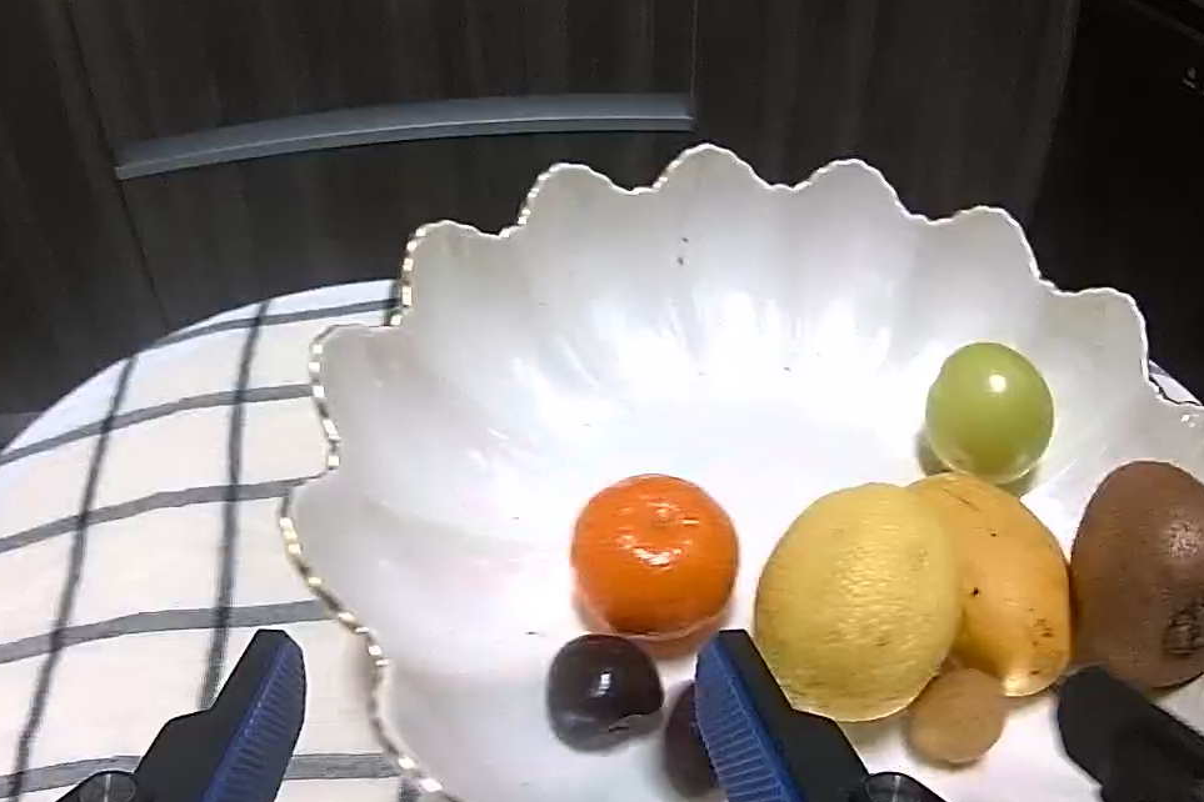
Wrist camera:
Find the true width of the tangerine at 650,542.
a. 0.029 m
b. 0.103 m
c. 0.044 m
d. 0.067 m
c
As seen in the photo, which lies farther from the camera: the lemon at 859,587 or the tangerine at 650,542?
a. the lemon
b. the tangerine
b
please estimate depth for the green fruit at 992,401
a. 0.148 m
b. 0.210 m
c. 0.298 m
b
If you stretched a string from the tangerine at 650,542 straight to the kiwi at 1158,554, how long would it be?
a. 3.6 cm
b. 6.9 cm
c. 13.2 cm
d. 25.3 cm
c
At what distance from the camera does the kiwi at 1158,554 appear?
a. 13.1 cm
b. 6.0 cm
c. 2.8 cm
a
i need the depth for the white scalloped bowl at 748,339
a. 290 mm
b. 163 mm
a
